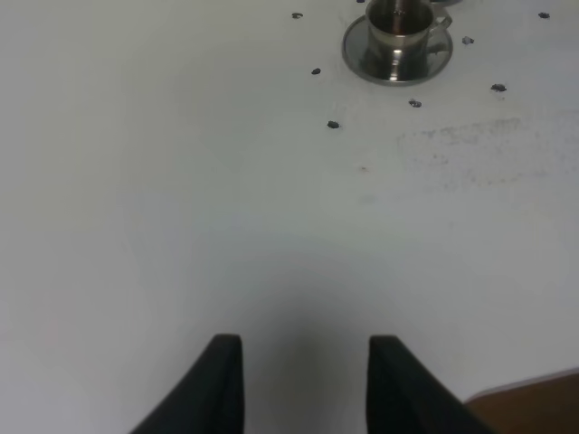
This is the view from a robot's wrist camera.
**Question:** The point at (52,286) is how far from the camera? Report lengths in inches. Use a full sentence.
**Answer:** Measured from the camera, the point at (52,286) is 14.4 inches away.

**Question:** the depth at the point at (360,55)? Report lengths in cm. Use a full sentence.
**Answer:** The depth of the point at (360,55) is 46.9 centimetres.

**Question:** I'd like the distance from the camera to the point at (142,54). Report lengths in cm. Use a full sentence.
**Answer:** The distance between the lens and the point at (142,54) is 49.0 centimetres.

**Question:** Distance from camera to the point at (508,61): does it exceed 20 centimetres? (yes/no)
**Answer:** Yes

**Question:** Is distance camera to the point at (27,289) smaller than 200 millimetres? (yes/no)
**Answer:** No

